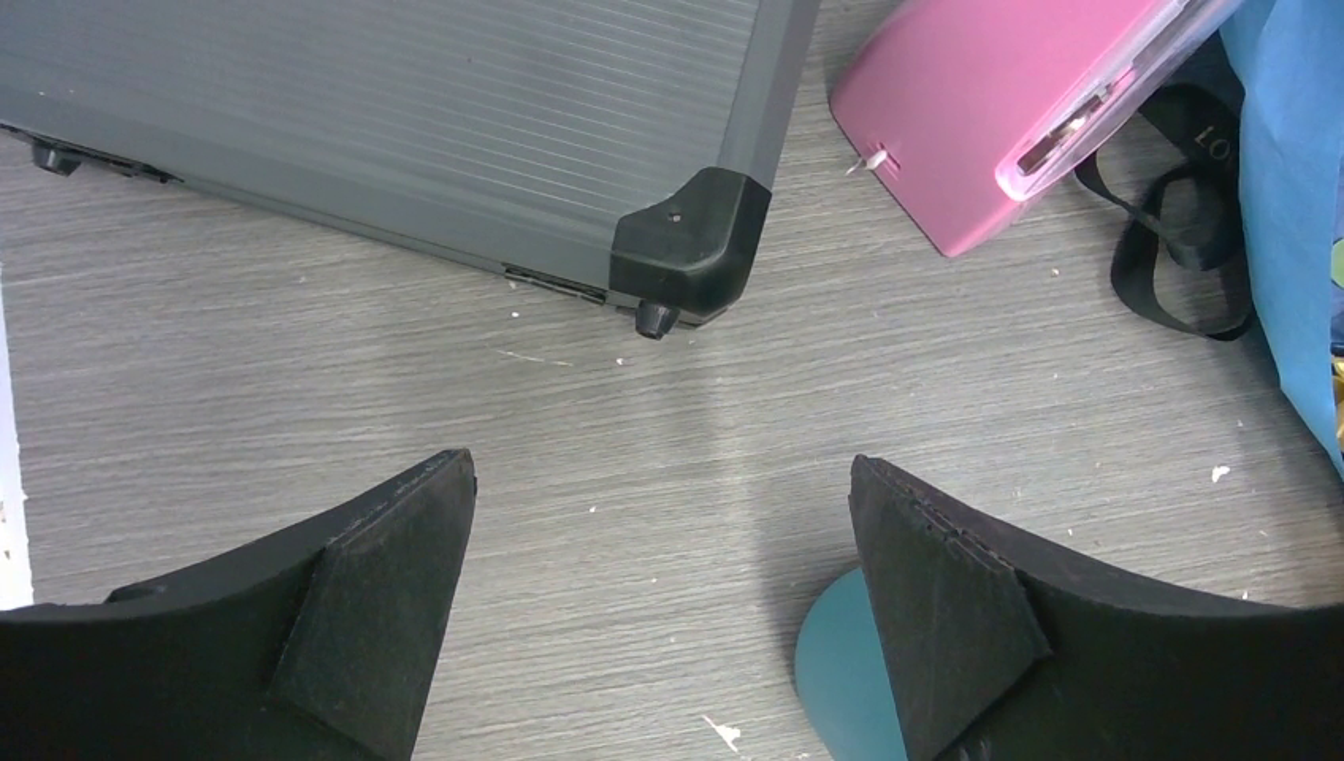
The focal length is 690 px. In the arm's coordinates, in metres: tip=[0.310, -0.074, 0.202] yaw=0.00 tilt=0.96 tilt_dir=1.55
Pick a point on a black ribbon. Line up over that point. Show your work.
Black ribbon: pixel (1173, 222)
Spot straight below the gripper: (653, 452)
Offset right in the picture ≈ 0.267 m
Offset up in the picture ≈ 0.117 m
Picture right, in the arm's axes = (cos(yaw), sin(yaw)) = (cos(0.00), sin(0.00)) = (1.000, 0.000)
Picture up, in the arm's axes = (-sin(yaw), cos(yaw)) = (0.000, 1.000)
Move = offset right × picture right + offset up × picture up = 0.267 × (1.000, 0.000) + 0.117 × (0.000, 1.000) = (0.267, 0.117) m
Goal = tip + move = (0.310, -0.074) + (0.267, 0.117) = (0.577, 0.043) m
Distance to move = √(0.267² + 0.117²) = 0.292 m
Lined up to begin with (within 0.02 m)? 0.292 ≥ 0.02, so no
